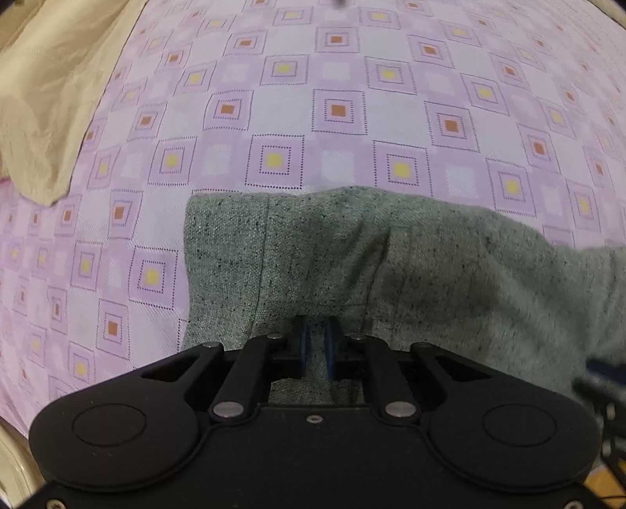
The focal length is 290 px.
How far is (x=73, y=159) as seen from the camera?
0.148 meters

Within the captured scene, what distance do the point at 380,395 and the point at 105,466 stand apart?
6.6 centimetres

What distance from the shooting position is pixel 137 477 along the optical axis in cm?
3.6

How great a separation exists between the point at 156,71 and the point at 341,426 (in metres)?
0.244

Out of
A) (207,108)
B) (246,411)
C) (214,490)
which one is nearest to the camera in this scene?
(214,490)

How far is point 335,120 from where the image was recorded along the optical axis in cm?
15.6

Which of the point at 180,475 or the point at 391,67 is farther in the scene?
the point at 391,67

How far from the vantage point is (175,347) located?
0.134 metres

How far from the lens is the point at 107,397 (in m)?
0.057

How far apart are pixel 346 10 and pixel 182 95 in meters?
0.146

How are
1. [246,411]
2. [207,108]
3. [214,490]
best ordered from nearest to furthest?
[214,490], [246,411], [207,108]

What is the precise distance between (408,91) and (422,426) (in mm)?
182

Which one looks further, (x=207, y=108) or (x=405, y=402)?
(x=207, y=108)

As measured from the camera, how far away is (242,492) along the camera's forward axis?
39 millimetres

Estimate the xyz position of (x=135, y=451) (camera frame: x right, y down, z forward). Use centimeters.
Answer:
(-3.7, 3.9, 4.2)

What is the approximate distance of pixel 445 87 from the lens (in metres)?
0.161

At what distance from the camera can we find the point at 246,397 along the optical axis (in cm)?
6.7

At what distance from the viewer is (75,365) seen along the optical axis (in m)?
0.129

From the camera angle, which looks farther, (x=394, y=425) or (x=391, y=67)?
(x=391, y=67)

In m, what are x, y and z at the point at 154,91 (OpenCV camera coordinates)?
(-0.115, -0.120, 0.160)

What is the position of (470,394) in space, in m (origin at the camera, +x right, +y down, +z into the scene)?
(0.040, 0.035, 0.064)

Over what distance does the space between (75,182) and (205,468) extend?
0.672ft
